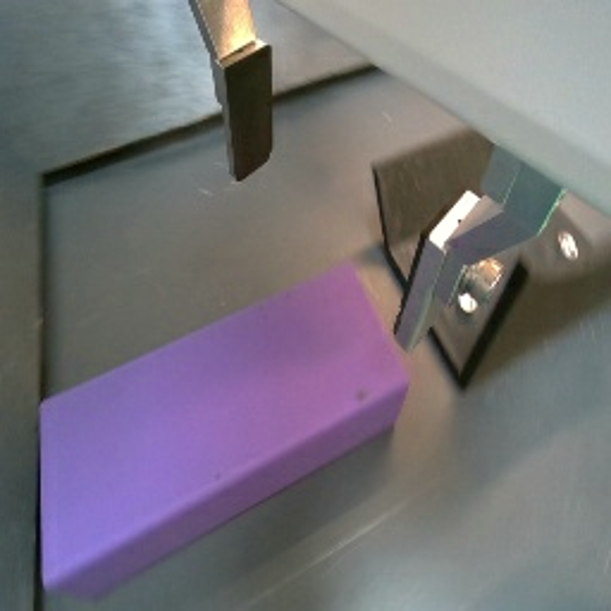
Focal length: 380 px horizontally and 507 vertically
Q: 0.2 metres: is the spot at x=280, y=239 farther than that from the camera? (yes/no)
A: Yes
Q: 0.1 metres: is the spot at x=435, y=485 farther than that from the camera? (yes/no)
A: Yes
Q: 0.37 metres: is the spot at x=251, y=84 farther than that from the camera? (yes/no)
A: No
Q: 0.05 metres: is the spot at x=500, y=223 farther than that from the camera? (yes/no)
A: Yes
